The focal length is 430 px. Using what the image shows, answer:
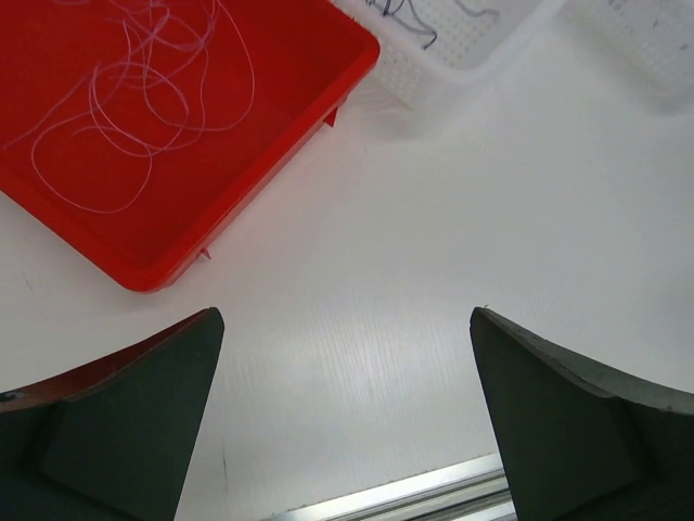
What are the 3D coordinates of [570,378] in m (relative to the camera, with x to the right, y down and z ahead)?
(0.047, 0.021, 0.081)

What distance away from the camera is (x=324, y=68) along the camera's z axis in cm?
41.3

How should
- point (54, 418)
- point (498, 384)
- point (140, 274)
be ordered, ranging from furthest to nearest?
point (140, 274)
point (498, 384)
point (54, 418)

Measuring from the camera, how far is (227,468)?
34.0 centimetres

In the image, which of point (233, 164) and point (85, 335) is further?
point (233, 164)

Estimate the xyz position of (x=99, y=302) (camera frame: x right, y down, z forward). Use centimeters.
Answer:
(-19.5, 2.5, 35.6)

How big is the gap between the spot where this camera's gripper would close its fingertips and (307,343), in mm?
228

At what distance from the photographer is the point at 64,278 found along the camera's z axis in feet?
1.17

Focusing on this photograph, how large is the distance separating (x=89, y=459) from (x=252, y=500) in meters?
0.30

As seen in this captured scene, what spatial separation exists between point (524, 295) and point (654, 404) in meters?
0.37

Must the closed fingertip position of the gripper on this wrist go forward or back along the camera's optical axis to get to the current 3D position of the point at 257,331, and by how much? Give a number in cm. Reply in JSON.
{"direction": "forward", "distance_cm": 21.9}

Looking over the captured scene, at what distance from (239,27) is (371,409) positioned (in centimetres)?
39.3

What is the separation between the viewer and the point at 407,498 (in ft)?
1.16

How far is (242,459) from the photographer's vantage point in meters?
0.34

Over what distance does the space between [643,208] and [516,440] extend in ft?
1.53

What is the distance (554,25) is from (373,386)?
486 mm

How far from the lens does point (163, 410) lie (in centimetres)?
10.4

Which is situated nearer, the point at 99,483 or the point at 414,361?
the point at 99,483

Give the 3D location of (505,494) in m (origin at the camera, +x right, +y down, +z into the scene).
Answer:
(0.153, 0.196, 0.367)

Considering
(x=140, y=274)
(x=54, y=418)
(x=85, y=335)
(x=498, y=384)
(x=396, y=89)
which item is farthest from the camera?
(x=396, y=89)

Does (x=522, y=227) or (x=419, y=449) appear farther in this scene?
(x=522, y=227)

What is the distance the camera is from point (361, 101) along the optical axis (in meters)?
0.44

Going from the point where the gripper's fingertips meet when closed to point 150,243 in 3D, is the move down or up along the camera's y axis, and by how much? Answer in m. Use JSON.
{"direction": "up", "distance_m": 0.041}

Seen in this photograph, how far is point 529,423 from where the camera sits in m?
0.10

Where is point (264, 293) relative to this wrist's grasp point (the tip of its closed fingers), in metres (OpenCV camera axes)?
(-0.060, 0.002, 0.227)

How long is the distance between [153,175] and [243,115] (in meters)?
0.10

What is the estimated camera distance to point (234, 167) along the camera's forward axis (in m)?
0.39
